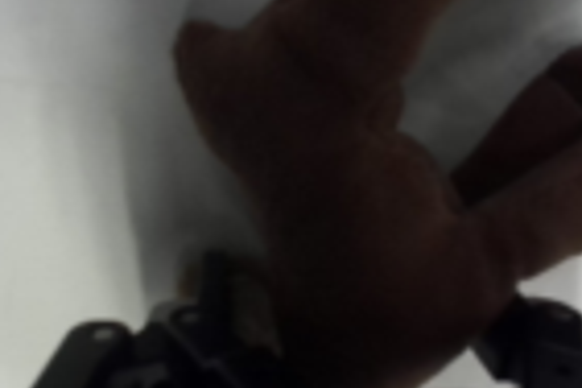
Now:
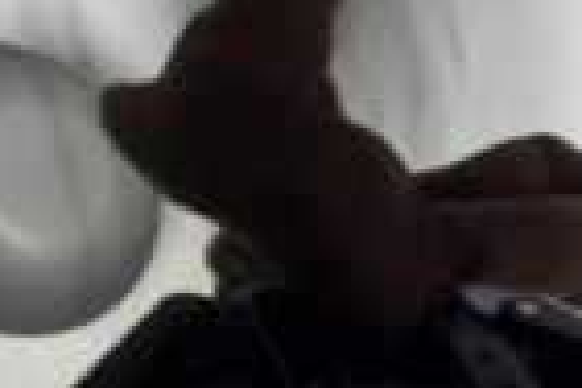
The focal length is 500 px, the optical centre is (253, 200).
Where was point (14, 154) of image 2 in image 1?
out of view
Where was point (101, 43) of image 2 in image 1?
out of view
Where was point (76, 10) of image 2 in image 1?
out of view
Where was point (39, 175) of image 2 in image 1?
out of view
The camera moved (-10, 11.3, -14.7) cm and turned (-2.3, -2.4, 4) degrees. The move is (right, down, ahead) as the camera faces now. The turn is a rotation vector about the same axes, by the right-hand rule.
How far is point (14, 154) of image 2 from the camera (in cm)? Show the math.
Same point in image 1: out of view, so can't triangulate
Depth by eye ≈ 33.3 cm
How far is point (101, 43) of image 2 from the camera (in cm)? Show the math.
Same point in image 1: out of view, so can't triangulate
Depth by eye ≈ 31.5 cm
